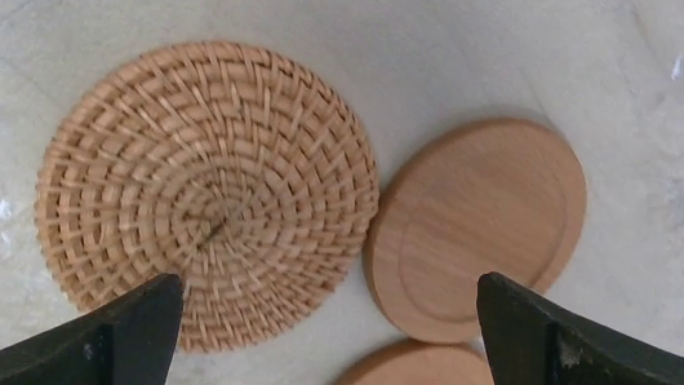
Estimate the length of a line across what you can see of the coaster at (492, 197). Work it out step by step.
Physical size ~ 8.7 cm
Edges: (374, 293), (575, 158)
Size in pixels = sqrt((575 - 374)**2 + (293 - 158)**2) = 242 px
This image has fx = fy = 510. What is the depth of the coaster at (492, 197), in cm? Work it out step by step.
Distance from the camera = focal length * physical size / size in pixels = 510 * 8.7 / 242 = 18.3 cm
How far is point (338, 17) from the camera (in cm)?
14.1
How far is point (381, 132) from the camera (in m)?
0.160
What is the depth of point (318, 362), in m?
0.194
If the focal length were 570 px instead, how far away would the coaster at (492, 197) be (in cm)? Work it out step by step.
Distance from the camera = focal length * physical size / size in pixels = 570 * 8.7 / 242 = 20.5 cm
